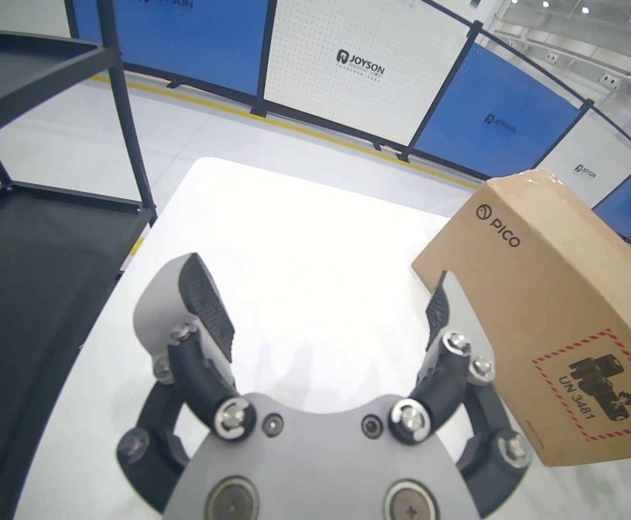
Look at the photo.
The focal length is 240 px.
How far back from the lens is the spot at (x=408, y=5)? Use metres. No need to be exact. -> 1.6 m
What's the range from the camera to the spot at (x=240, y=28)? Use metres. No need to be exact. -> 1.7 m
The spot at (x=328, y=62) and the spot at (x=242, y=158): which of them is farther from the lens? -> the spot at (x=328, y=62)
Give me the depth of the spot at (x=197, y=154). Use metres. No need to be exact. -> 1.5 m
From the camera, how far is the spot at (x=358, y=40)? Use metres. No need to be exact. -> 1.8 m
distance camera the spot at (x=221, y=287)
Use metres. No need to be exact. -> 0.3 m
